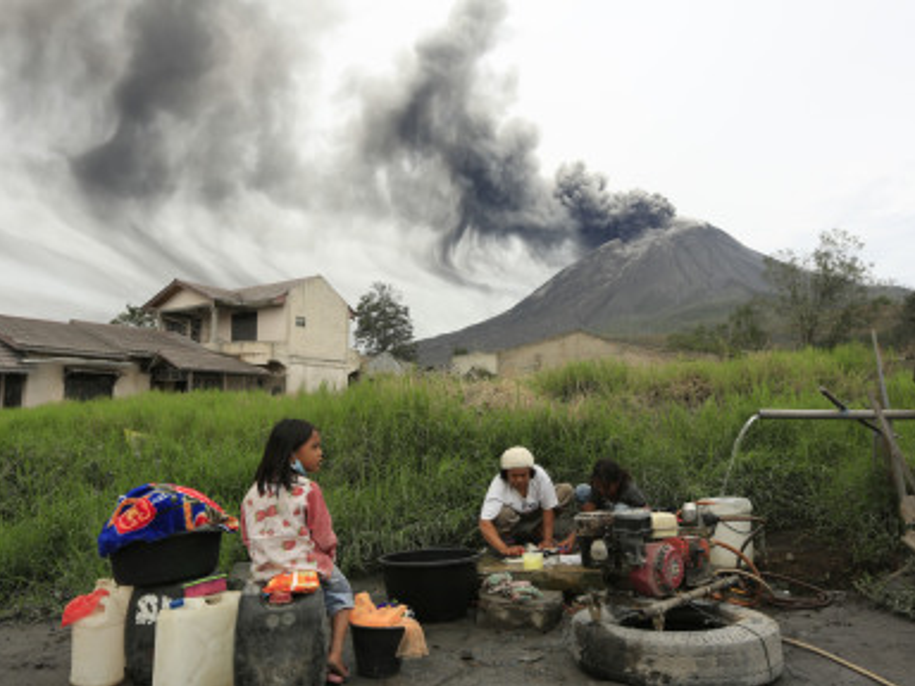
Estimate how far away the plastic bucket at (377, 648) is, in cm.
350.2
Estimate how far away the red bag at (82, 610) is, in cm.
345.6
